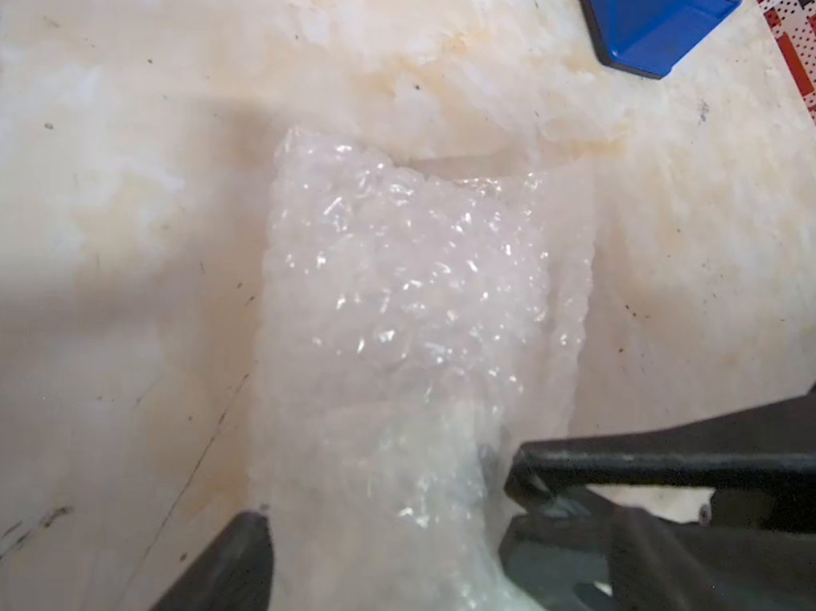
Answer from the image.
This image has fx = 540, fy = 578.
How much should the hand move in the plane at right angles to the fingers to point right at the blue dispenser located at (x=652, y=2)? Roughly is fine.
Right: 12cm; up: 6cm.
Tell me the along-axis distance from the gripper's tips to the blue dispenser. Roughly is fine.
Around 26cm.
